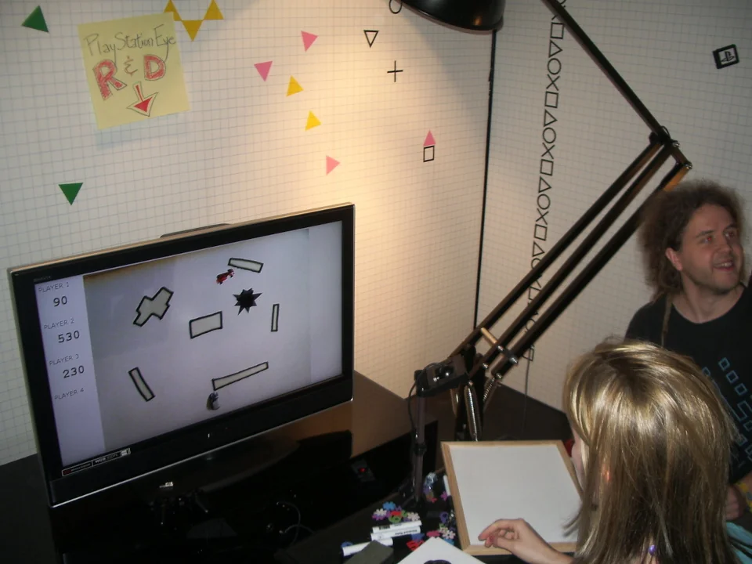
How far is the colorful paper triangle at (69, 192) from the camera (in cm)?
207.6
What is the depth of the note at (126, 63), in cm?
209.1
